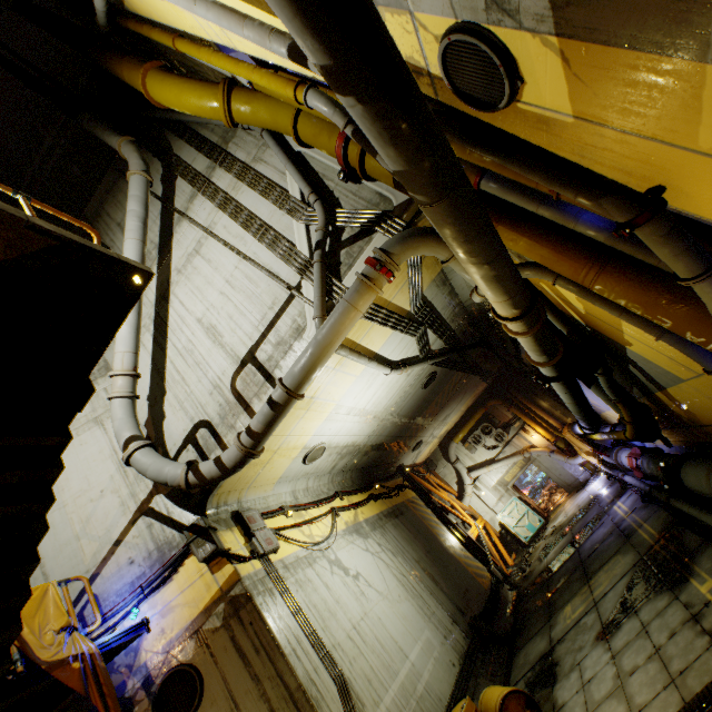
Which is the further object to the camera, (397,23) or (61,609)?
(61,609)

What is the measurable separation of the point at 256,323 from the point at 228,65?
4876 mm

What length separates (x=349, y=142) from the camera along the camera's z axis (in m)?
6.84

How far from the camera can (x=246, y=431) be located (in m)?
7.00

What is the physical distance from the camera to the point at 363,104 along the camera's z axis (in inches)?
98.3

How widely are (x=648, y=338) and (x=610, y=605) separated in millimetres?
5855

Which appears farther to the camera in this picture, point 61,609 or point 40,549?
point 40,549

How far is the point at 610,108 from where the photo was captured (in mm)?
2686

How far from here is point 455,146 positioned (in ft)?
15.5

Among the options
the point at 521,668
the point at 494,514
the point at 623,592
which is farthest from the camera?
the point at 494,514

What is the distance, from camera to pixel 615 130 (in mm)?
2818

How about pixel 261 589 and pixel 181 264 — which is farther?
pixel 181 264

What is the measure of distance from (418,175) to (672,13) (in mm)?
1638

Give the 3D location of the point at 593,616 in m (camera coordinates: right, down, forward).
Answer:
(5.15, 5.66, 7.72)

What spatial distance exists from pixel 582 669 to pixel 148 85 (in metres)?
15.6

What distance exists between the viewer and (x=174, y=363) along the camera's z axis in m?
9.29

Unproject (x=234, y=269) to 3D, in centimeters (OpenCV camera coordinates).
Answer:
(-306, -217, 895)

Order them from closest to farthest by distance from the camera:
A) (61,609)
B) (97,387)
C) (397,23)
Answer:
(397,23)
(61,609)
(97,387)

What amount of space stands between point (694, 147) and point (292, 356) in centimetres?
648

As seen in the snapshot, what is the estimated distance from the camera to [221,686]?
20.4ft

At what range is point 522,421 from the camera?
848 inches

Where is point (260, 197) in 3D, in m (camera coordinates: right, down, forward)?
(-2.42, -4.03, 9.04)

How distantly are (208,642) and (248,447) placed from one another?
3.58 metres
